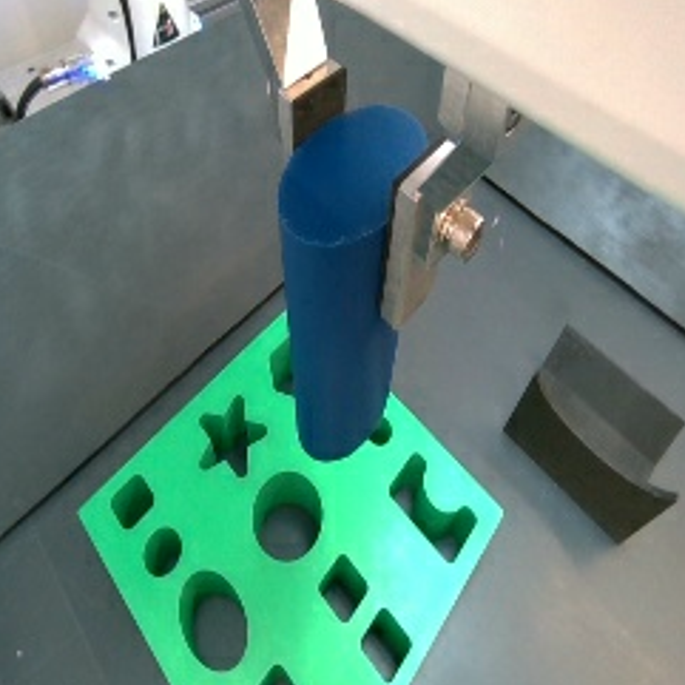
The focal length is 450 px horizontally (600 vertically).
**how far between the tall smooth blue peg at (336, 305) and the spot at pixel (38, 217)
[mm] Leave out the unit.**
327

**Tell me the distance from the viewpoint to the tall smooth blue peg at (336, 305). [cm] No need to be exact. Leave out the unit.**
13

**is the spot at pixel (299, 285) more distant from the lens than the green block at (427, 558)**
No.

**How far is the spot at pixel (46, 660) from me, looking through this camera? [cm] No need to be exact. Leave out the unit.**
32

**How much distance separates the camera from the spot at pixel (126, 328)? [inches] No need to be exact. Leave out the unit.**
16

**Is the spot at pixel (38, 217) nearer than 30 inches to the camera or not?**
Yes.

